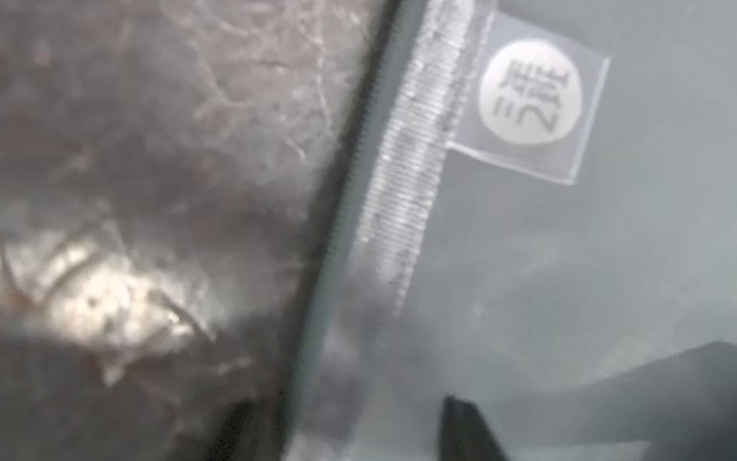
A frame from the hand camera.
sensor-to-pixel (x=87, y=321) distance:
7.2 centimetres
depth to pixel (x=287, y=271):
9.2 centimetres
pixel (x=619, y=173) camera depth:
10.8 centimetres
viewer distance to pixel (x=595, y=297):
11.3 centimetres
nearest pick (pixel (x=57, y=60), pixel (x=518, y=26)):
Pixel (x=57, y=60)
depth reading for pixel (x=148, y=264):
7.5 centimetres
